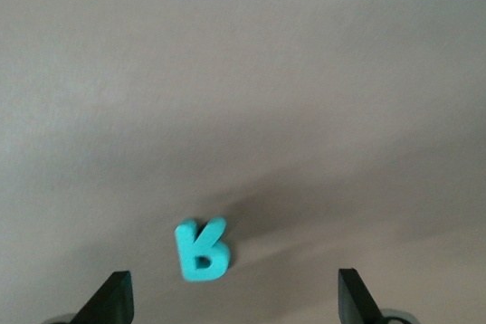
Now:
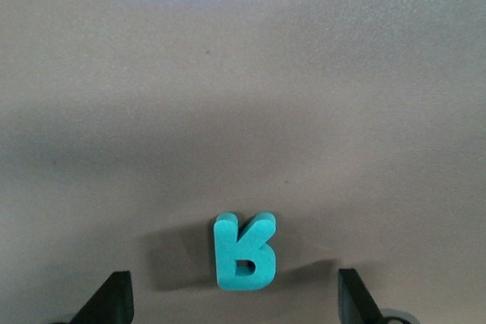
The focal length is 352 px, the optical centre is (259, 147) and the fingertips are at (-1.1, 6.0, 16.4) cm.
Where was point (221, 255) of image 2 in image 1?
[182, 254]
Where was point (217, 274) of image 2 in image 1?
[182, 269]
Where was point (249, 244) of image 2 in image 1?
[203, 244]
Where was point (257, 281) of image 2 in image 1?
[214, 273]
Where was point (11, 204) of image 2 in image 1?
[19, 225]
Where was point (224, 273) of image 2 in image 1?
[187, 268]
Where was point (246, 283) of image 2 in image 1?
[205, 275]
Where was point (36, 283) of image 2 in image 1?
[42, 284]
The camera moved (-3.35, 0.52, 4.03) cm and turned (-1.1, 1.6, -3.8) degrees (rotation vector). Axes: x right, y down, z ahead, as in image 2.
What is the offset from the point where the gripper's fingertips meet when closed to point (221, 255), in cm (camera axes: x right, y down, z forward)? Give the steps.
Same point in image 1: (182, 254)
Lens distortion: small
Without the rotation = (182, 254) rotated by (1.1, -1.6, 3.8) degrees = (165, 242)
Parallax in x = 165 - 221 = -56 px
Pixels from centre = 165 - 259 = -94 px
Depth = (focal length * move right - pixels from centre * move ahead) / parallax = (352 * (-3.35) - (-94) * 4.03) / (-56) = (-1179.2 - (-378.82)) / (-56) = -800.38 / (-56) = 14.3 cm
Right of the camera = (x - centre x) * depth / focal length = (221 - 259) * 14.3 / 352 = -1.5 cm
Down from the camera = (y - centre y) * depth / focal length = (255 - 147) * 14.3 / 352 = 4.4 cm
From the fingertips = (right, down, depth) - fingertips = (-1.5, 4.4, 14.3) - (-1.1, 6.0, 16.4) = (-0.4, -1.6, -2.1) cm
Between the fingers? maybe
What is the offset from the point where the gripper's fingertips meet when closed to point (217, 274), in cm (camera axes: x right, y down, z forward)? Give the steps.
Same point in image 1: (182, 269)
Lens distortion: small
Without the rotation = (182, 269) rotated by (1.1, -1.6, 3.8) degrees = (164, 257)
Parallax in x = 164 - 217 = -53 px
Pixels from centre = 164 - 259 = -95 px
Depth = (focal length * move right - pixels from centre * move ahead) / parallax = (352 * (-3.35) - (-95) * 4.03) / (-53) = (-1179.2 - (-382.85)) / (-53) = -796.35 / (-53) = 15.0 cm
Right of the camera = (x - centre x) * depth / focal length = (217 - 259) * 15.0 / 352 = -1.8 cm
Down from the camera = (y - centre y) * depth / focal length = (274 - 147) * 15.0 / 352 = 5.4 cm
From the fingertips = (right, down, depth) - fingertips = (-1.8, 5.4, 15.0) - (-1.1, 6.0, 16.4) = (-0.7, -0.6, -1.4) cm
Between the fingers? yes
